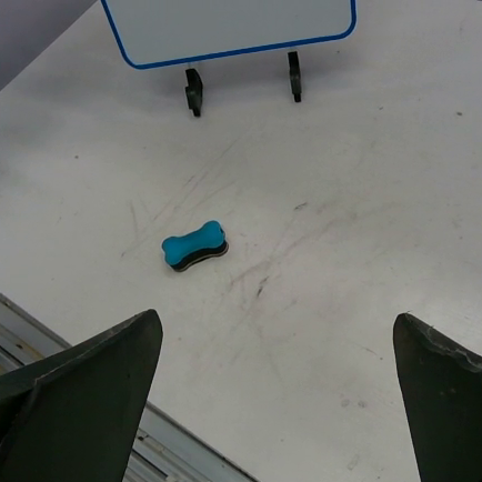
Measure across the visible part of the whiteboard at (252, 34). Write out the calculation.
Physical span ≈ 29.3 cm
Edges: (114, 34), (349, 34)
Span in the image = 349 - 114 = 235 px
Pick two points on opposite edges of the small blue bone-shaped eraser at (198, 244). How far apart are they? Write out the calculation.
Physical span ≈ 7.2 cm
Edges: (165, 258), (224, 234)
Span in the image = √((224 - 165)² + (258 - 234)²) = 64 px
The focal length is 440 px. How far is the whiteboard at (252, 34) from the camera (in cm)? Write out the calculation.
Depth = focal length × physical span / span in the image = 440 × 29.3 / 235 = 54.9 cm
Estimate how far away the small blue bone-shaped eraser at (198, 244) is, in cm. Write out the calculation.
Depth = focal length × physical span / span in the image = 440 × 7.2 / 64 = 49.5 cm
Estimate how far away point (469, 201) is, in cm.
48.5
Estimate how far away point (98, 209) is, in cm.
57.5
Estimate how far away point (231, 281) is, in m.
0.491
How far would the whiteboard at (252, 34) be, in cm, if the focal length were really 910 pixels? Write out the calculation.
Depth = focal length × physical span / span in the image = 910 × 29.3 / 235 = 113.5 cm
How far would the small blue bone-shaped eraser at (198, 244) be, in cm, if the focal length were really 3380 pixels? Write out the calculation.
Depth = focal length × physical span / span in the image = 3380 × 7.2 / 64 = 380.2 cm
